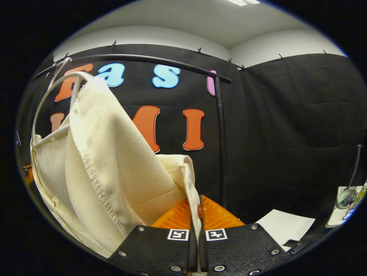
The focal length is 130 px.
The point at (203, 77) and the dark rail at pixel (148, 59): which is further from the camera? point at (203, 77)
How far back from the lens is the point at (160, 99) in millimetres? 749
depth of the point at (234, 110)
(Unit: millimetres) 983
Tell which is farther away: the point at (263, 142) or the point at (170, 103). point at (263, 142)
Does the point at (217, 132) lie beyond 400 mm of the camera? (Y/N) Y.
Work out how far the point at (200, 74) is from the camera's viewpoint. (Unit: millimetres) 867
